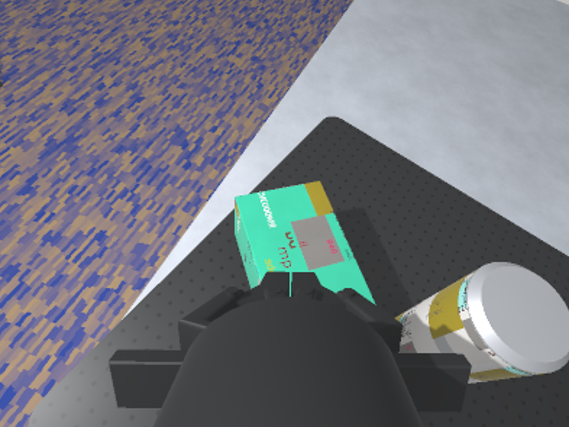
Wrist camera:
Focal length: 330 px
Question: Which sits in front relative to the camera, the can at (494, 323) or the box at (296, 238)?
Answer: The can.

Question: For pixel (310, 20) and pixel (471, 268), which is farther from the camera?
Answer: Pixel (310, 20).

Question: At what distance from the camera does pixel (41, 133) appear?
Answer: 43.5 inches.

